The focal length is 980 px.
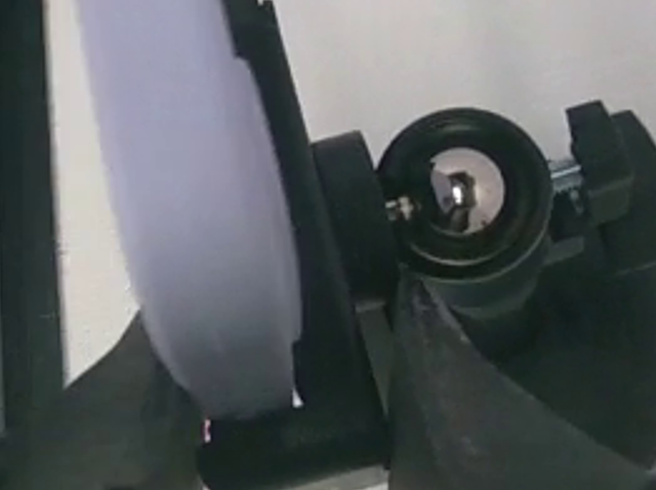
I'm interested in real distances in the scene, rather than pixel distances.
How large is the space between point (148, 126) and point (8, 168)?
1.027 feet

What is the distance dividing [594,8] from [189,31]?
27.3 centimetres

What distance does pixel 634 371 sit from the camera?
0.290m

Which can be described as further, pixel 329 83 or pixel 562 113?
pixel 329 83

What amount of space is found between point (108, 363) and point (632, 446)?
0.216 m

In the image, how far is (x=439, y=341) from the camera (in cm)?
11.5

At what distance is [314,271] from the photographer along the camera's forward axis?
126 millimetres

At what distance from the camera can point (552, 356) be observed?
0.968ft

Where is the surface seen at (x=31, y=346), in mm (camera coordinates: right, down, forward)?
(-108, 36, 356)

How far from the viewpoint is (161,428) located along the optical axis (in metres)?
0.090

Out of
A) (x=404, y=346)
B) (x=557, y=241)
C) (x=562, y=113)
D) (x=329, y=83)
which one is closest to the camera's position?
(x=404, y=346)

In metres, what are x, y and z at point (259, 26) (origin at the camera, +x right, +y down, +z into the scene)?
(-0.009, -0.030, 0.131)

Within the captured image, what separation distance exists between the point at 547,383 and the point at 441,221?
127 millimetres

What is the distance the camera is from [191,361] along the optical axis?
0.310ft

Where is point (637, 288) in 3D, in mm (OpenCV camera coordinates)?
(93, 13, 295)

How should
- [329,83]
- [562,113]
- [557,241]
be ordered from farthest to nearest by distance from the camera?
[329,83]
[562,113]
[557,241]

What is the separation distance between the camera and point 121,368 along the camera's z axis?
10.5 centimetres

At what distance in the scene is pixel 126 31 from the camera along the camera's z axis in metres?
0.087

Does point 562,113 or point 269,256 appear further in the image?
point 562,113

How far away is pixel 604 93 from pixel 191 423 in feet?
0.849

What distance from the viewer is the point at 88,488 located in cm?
7.4
